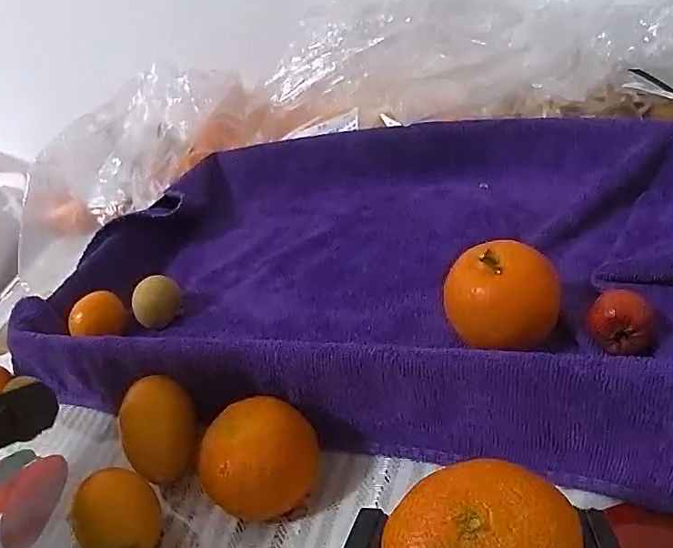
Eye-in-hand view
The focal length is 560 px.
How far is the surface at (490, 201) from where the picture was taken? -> 29.1 centimeters
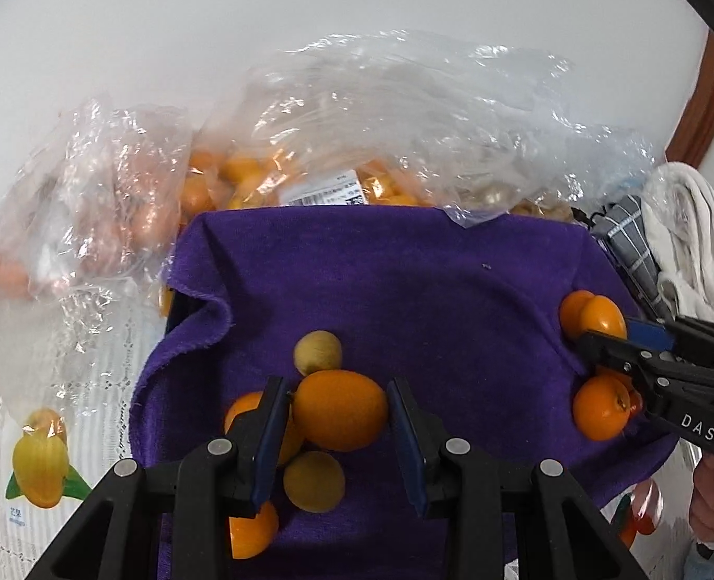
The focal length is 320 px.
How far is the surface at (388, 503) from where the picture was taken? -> 12.6 centimeters
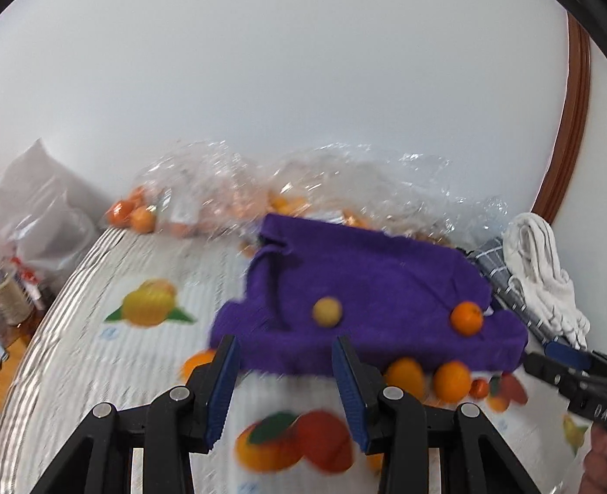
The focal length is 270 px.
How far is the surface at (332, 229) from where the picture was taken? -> 36.4 centimeters
